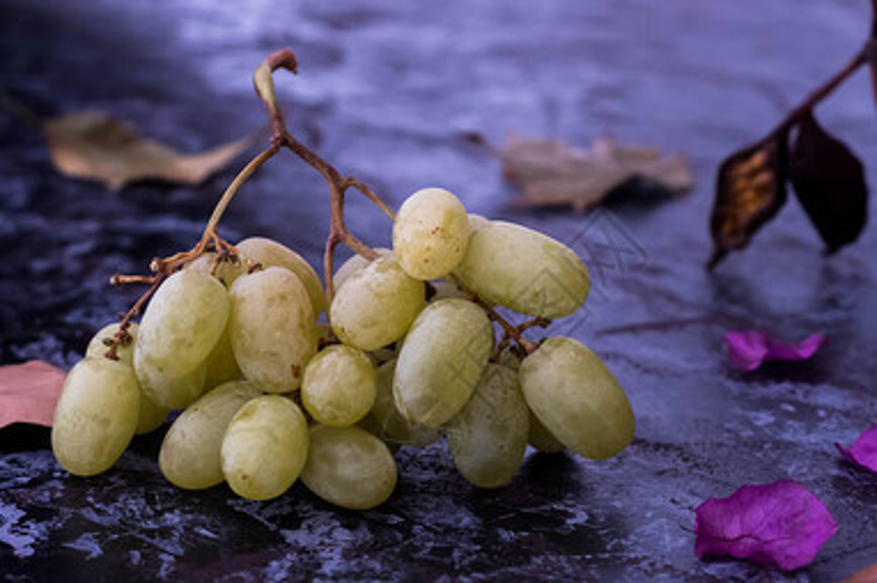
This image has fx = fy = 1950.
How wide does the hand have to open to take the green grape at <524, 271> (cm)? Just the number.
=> 1.6
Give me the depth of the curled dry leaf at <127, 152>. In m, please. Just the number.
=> 0.618
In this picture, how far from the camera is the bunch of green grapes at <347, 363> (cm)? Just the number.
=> 38.2
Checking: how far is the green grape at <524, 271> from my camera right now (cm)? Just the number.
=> 38.3
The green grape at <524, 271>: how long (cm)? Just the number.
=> 2.5
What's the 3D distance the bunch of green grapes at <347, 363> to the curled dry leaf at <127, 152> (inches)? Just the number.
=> 10.3
